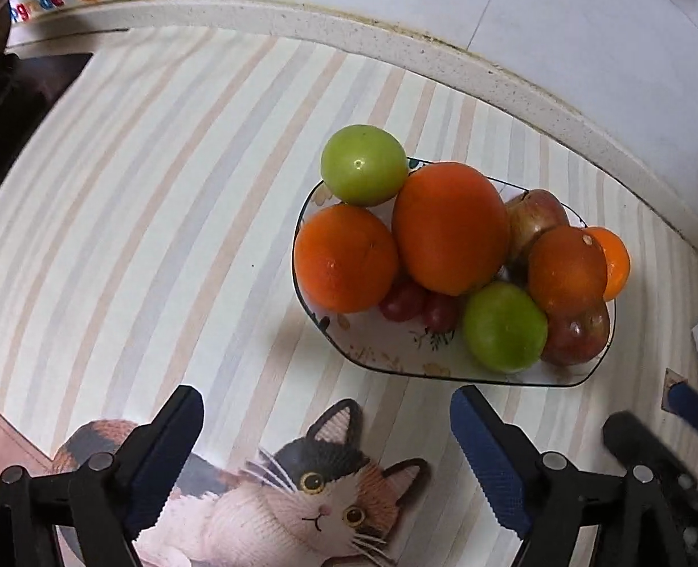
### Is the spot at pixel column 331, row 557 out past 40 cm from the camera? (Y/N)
N

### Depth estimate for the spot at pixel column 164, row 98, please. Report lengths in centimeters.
27.5 cm

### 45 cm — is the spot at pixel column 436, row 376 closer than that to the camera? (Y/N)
Y

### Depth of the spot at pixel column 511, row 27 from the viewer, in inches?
9.3 in

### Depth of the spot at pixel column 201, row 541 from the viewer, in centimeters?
18.0 cm

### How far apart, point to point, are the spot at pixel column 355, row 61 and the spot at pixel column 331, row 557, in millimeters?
445 mm

